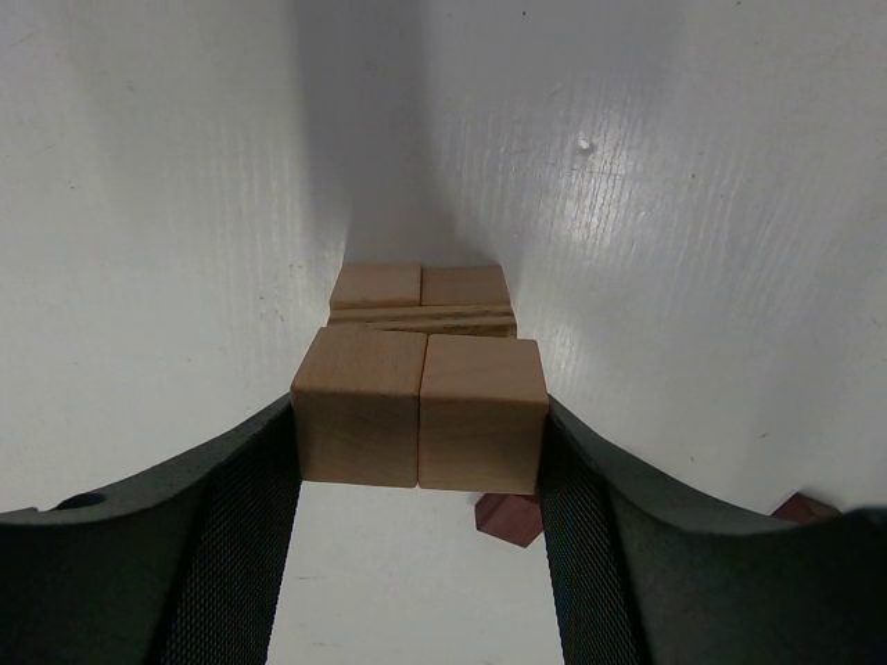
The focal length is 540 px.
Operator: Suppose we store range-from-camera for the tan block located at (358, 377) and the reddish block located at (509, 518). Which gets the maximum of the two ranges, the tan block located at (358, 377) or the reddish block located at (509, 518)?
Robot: the reddish block
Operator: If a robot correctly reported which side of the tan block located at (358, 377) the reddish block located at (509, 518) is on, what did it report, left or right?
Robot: right
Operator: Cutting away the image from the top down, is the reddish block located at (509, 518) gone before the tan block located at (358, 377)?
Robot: no
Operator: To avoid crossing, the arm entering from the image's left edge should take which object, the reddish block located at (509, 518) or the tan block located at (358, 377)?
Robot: the tan block
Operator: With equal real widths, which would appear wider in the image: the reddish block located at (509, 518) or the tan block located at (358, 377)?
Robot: the tan block
